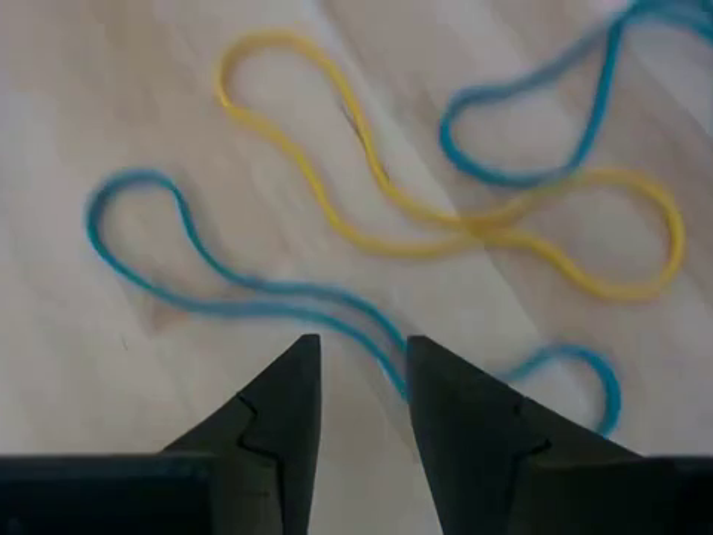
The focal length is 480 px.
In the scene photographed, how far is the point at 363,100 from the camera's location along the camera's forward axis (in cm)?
14.2

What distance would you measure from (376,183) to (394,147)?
12mm

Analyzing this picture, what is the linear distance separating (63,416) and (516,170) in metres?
0.140

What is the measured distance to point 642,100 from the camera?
0.149 metres

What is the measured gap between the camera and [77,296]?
12.4 cm

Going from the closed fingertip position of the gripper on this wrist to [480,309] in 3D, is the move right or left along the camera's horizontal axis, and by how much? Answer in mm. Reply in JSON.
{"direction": "right", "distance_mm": 31}

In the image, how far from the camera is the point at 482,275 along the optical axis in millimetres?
134

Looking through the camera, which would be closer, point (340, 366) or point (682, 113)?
point (340, 366)

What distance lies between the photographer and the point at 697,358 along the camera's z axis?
13.4 centimetres

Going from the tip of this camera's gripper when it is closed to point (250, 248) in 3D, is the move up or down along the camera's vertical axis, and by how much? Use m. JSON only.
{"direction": "up", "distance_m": 0.025}

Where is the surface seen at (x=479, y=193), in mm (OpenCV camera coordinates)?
(34, -21, 139)

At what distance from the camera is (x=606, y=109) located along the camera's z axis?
0.147m

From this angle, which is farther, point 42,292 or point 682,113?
point 682,113

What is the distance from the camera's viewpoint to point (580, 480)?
4.9cm

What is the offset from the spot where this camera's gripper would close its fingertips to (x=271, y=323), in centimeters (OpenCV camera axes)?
(-2.5, -0.5, 1.7)

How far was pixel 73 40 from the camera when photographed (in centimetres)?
14.0

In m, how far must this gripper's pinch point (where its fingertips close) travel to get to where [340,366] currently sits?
0.018

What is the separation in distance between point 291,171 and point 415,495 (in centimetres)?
9.2

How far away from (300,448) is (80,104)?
12.4cm

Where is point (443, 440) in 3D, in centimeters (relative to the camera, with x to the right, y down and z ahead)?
(1.5, 3.0, 8.4)

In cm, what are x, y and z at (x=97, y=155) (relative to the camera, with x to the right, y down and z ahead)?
(-7.5, -3.2, 13.3)

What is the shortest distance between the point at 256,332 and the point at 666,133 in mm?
132

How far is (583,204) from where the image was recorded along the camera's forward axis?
0.140 meters
